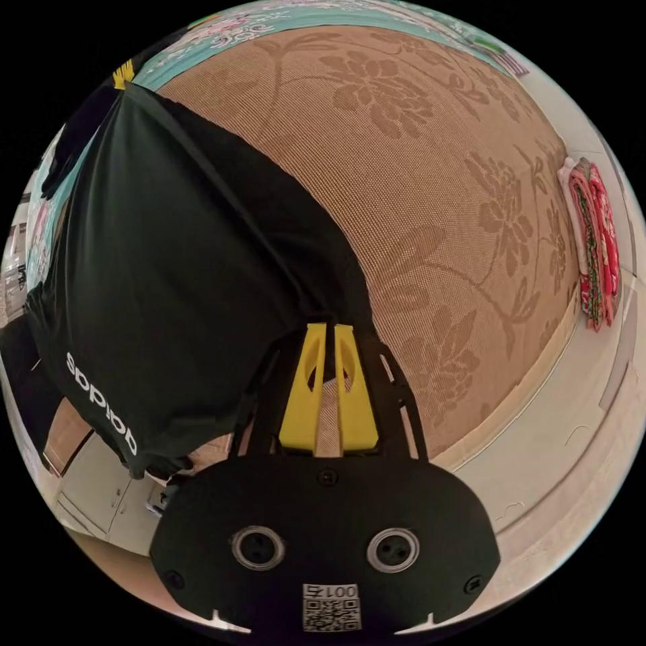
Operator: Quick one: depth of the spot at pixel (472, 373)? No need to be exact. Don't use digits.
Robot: twenty-five centimetres
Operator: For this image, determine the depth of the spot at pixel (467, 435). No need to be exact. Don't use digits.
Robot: thirty-one centimetres
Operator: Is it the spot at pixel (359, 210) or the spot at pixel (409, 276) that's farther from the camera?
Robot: the spot at pixel (409, 276)
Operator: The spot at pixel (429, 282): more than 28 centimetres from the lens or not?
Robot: no
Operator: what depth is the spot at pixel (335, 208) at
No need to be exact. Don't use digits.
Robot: seventeen centimetres
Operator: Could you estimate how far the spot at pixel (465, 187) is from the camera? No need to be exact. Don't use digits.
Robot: sixteen centimetres
